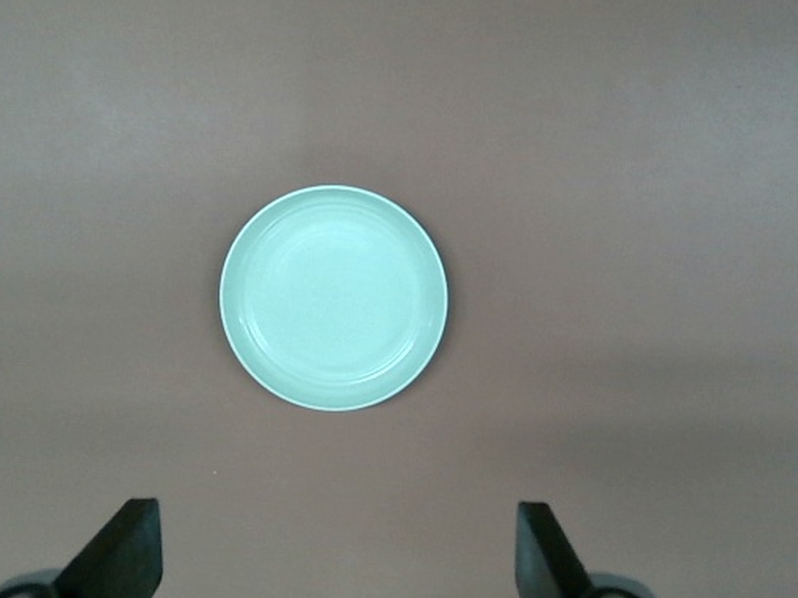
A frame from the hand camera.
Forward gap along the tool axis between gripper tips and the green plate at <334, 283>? 15.2 inches
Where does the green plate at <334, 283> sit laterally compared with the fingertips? left: 1.2 inches
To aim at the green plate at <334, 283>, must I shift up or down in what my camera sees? up
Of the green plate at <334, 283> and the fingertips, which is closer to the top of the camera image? the green plate at <334, 283>
